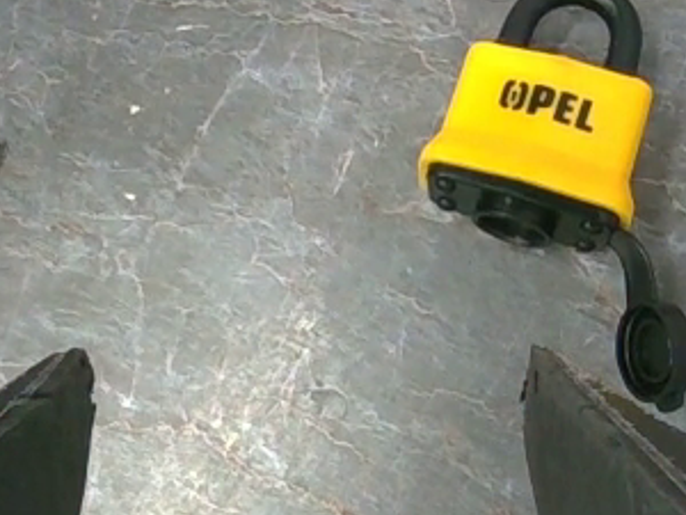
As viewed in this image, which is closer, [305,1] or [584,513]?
[584,513]

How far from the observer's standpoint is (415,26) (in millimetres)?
267

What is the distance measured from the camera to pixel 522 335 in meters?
0.241

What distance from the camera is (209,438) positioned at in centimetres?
25.4

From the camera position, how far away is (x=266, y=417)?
0.252 metres

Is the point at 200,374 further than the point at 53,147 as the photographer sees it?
No

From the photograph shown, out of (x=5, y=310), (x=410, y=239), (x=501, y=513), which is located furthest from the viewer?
(x=5, y=310)

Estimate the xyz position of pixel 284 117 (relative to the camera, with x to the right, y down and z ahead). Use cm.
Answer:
(-1.6, -3.8, 26.9)

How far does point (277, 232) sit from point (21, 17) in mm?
111

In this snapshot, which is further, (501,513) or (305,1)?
(305,1)

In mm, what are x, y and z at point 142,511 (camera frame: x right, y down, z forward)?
(-52, 65, 253)

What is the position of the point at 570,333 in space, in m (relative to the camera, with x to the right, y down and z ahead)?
(0.054, 0.018, 0.239)

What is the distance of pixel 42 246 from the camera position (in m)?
0.278

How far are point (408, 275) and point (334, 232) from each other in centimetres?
2.3

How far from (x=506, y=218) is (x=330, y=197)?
2.15 inches

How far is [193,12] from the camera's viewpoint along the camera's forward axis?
284 mm

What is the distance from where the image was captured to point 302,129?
267mm

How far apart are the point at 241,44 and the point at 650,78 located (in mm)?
111

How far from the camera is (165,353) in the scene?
262 mm

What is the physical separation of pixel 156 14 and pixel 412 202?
0.318ft

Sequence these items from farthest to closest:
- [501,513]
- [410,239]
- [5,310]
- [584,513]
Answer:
1. [5,310]
2. [410,239]
3. [501,513]
4. [584,513]

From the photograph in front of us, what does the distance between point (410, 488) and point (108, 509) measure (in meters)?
0.080

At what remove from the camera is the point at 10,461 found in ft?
0.352
